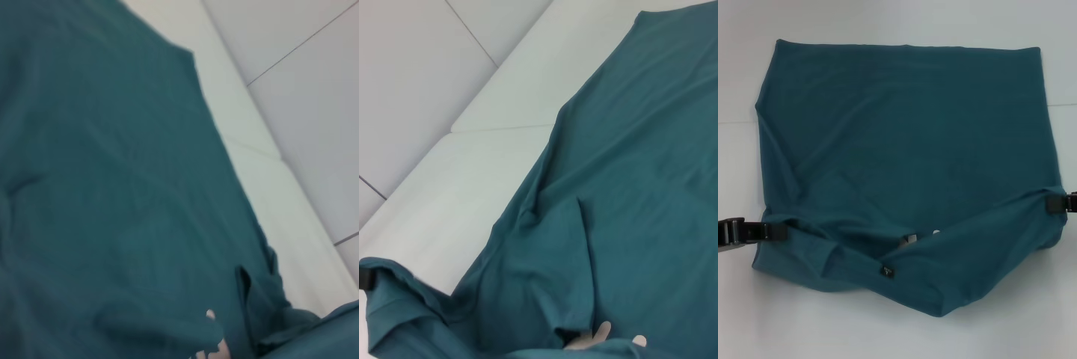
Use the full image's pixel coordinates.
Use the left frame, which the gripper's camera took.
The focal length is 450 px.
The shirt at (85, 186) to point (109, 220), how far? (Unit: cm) 3.3
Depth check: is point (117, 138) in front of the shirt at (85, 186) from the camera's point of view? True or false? False
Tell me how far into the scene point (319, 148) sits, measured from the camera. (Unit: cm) 91.1
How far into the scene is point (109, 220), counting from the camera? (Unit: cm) 36.3
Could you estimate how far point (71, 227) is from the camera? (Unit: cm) 32.4
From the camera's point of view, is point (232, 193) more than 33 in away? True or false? False
